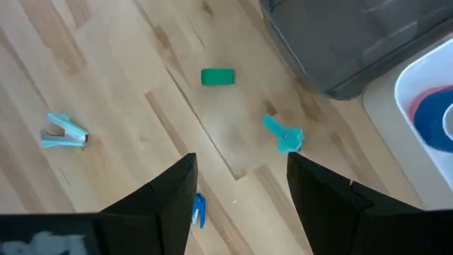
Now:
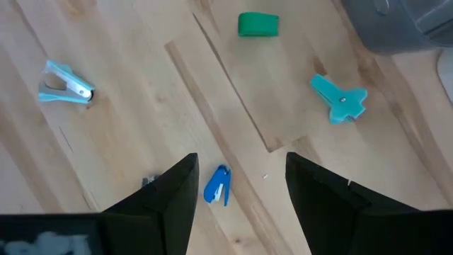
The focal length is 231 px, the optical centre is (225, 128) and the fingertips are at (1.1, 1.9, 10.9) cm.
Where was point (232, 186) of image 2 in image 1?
[207, 210]
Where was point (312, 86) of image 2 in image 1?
[263, 124]
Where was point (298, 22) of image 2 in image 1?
[251, 72]
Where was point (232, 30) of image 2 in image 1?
[197, 81]
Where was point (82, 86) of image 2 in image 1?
[78, 132]
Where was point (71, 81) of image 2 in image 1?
[68, 128]
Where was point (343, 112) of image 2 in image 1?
[286, 146]
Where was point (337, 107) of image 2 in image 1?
[281, 142]
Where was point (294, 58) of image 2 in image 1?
[249, 101]
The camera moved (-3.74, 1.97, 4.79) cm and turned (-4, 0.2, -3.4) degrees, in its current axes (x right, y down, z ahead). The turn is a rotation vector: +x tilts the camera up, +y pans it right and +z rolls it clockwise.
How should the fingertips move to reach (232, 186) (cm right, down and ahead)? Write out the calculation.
In image 1: (207, 210)
Lens distortion: small
With the camera's turn undone = (207, 210) rotated by (4, -0.2, 3.4) degrees = (202, 191)
Parallax in x = 202 − 232 = -30 px
Pixels from centre = 202 − 225 = -23 px
Depth = (focal length × move right − pixels from centre × move ahead) / parallax = (231 × (-3.74) − (-23) × 4.79) / (-30) = (-863.94 − (-110.17)) / (-30) = -753.77 / (-30) = 25.1 cm
Right of the camera = (x − centre x) × depth / focal length = (232 − 225) × 25.1 / 231 = 0.8 cm
Down from the camera = (y − centre y) × depth / focal length = (186 − 128) × 25.1 / 231 = 6.3 cm
Offset = (right, down, depth) − fingertips = (0.8, 6.3, 25.1) − (1.1, 1.9, 10.9) = (-0.3, 4.4, 14.2) cm
Between the fingers? no
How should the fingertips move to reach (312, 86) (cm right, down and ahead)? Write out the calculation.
In image 1: (263, 124)
Lens distortion: small
With the camera's turn undone = (263, 124) rotated by (4, -0.2, 3.4) degrees = (263, 110)
Parallax in x = 263 − 312 = -49 px
Pixels from centre = 263 − 225 = 38 px
Depth = (focal length × move right − pixels from centre × move ahead) / parallax = (231 × (-3.74) − 38 × 4.79) / (-49) = (-863.94 − 182.02) / (-49) = -1045.96 / (-49) = 21.3 cm
Right of the camera = (x − centre x) × depth / focal length = (312 − 225) × 21.3 / 231 = 8.0 cm
Down from the camera = (y − centre y) × depth / focal length = (86 − 128) × 21.3 / 231 = -3.9 cm
Offset = (right, down, depth) − fingertips = (8.0, -3.9, 21.3) − (1.1, 1.9, 10.9) = (6.9, -5.8, 10.4) cm
Between the fingers? no
